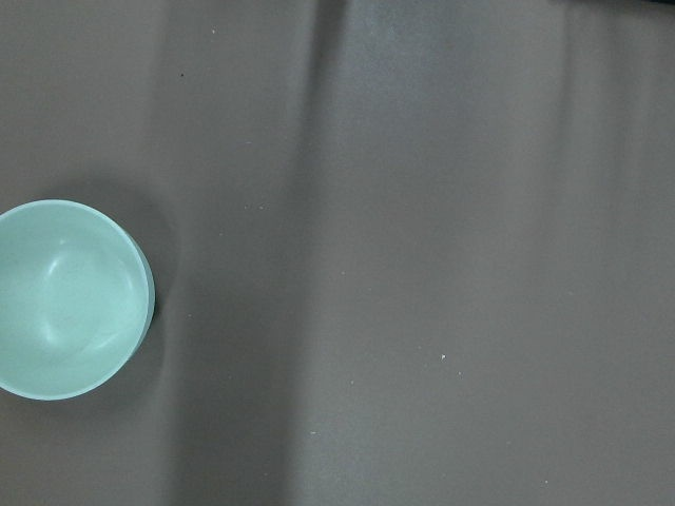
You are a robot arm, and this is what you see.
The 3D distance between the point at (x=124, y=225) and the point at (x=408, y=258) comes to 227 mm.
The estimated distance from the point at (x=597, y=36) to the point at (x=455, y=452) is 347 mm.
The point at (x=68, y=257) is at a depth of 381 mm.
